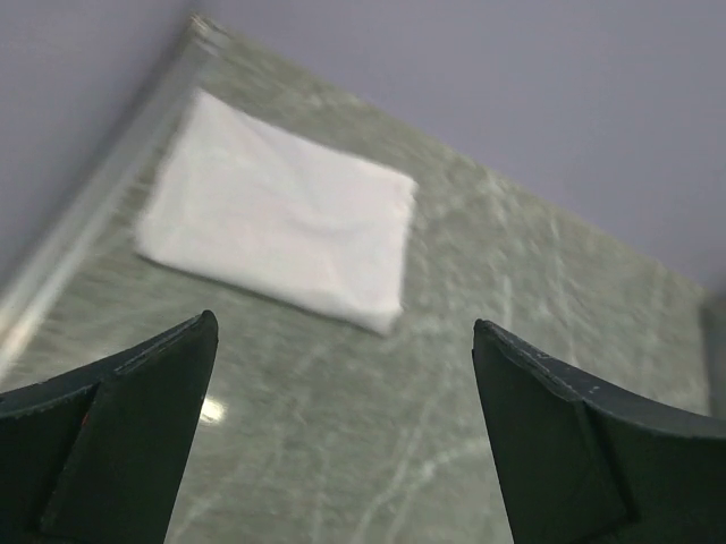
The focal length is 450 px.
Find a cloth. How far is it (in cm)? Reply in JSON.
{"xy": [268, 212], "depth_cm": 49.9}
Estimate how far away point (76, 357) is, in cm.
37.5
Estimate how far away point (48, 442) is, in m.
0.071
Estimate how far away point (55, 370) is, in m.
0.366
